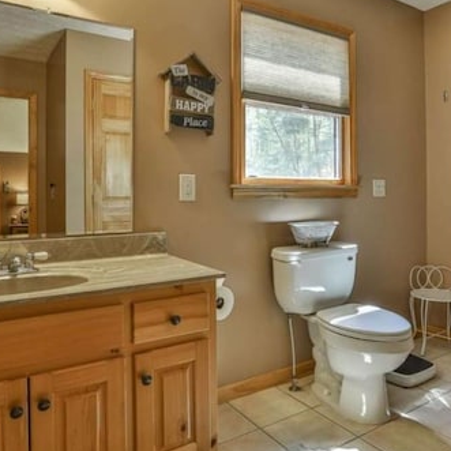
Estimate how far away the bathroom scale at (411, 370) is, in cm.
236.1
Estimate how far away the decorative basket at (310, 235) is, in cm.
231.6
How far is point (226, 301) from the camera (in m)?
1.872
